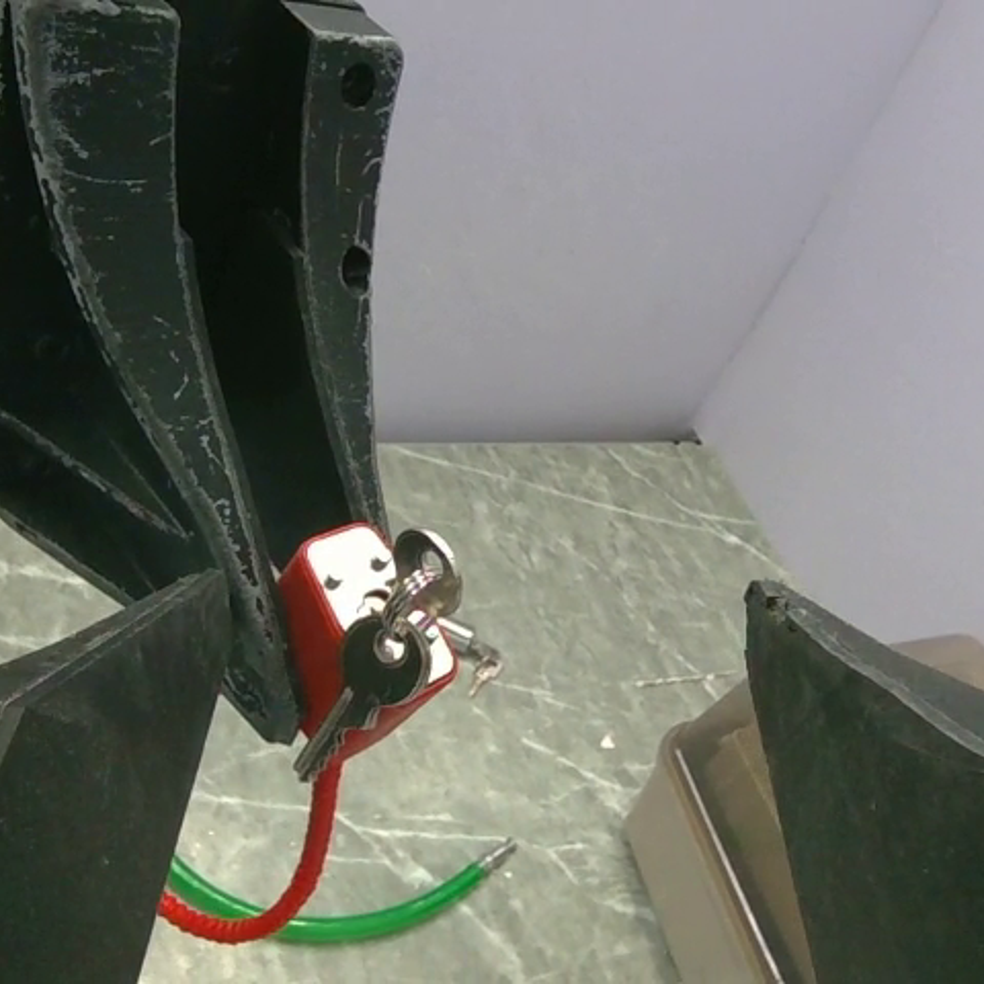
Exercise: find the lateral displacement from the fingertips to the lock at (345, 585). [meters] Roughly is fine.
0.02 left

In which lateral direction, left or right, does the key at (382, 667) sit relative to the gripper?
left

